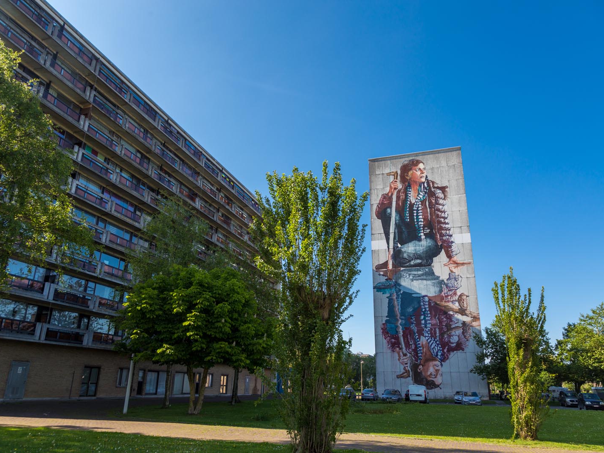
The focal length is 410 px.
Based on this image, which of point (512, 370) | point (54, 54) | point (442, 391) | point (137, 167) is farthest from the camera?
point (442, 391)

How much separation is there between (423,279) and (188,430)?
49487 mm

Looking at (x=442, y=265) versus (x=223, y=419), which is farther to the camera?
(x=442, y=265)

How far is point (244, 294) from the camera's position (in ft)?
85.1

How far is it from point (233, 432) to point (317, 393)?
27.2ft

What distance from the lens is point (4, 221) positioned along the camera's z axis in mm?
16642

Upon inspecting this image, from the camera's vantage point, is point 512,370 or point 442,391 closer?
point 512,370

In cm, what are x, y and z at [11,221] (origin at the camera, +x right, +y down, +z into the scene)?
(-1174, -21, 1639)

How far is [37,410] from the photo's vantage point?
22.4 meters

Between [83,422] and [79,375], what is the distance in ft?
54.0

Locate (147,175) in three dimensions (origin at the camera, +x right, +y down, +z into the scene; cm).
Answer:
(-1539, -508, 4043)

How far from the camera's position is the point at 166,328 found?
23.6 metres

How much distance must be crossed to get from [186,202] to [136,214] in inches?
310

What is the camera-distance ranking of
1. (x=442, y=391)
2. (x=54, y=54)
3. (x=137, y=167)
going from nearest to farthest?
(x=54, y=54) → (x=137, y=167) → (x=442, y=391)

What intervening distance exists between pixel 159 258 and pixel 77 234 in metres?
10.8

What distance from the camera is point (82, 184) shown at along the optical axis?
110 ft

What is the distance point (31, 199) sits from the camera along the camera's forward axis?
18080mm

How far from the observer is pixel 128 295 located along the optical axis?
25.0 metres

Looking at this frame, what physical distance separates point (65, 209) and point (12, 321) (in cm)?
1314

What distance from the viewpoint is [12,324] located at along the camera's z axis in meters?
27.6

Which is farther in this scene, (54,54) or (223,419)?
(54,54)

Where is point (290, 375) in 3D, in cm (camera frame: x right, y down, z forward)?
(-33, 427, 1160)

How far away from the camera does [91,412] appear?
23235 millimetres
